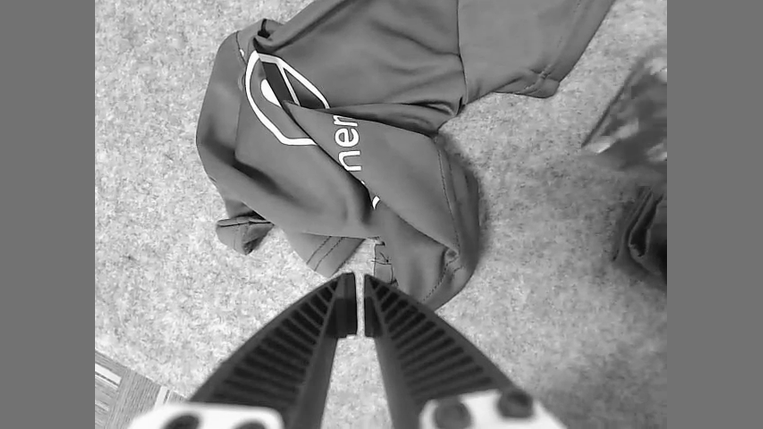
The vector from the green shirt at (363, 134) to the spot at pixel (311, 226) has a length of 5 cm.
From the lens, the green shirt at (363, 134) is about 20 cm away.
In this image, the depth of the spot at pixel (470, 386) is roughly 8 cm.
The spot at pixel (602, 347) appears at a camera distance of 22 cm.
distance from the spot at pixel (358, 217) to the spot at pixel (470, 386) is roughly 13 cm
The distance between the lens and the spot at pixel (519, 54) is 21 cm.
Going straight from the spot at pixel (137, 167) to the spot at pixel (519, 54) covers 22 cm.
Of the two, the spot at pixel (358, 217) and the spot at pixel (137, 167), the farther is the spot at pixel (137, 167).
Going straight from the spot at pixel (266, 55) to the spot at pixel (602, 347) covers 24 cm.
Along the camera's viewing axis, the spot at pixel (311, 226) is 21 cm out.
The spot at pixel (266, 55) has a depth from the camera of 21 cm.
